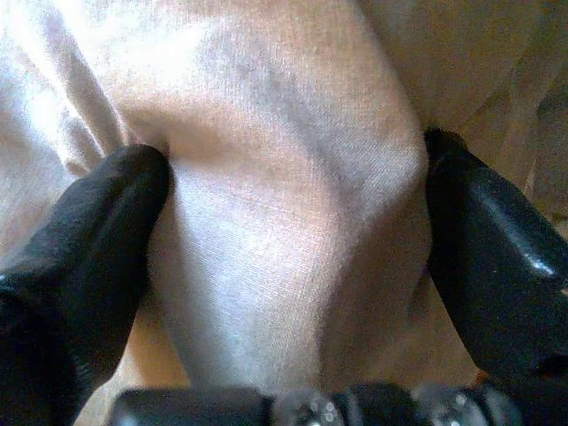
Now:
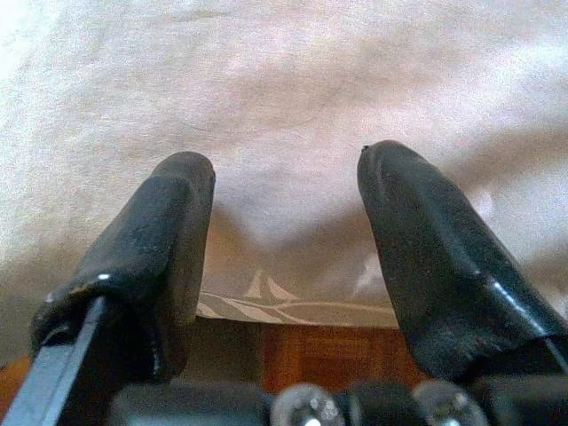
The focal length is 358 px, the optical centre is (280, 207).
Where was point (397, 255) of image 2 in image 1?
on the gripper
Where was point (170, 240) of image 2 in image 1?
on the gripper
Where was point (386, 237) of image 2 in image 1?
on the gripper
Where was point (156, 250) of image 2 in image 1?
on the gripper
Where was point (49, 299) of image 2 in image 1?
out of view
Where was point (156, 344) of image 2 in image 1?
on the gripper
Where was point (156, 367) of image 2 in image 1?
on the gripper
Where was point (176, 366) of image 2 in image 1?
on the gripper
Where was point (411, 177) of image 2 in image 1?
on the gripper
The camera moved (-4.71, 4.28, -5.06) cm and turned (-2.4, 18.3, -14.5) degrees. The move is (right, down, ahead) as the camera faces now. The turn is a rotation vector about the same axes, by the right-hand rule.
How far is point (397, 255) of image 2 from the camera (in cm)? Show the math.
Match in image 1: it moves with the camera, so can't triangulate
Depth ≈ 7.7 cm
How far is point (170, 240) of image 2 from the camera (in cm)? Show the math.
Match in image 1: it moves with the camera, so can't triangulate
Depth ≈ 6.0 cm
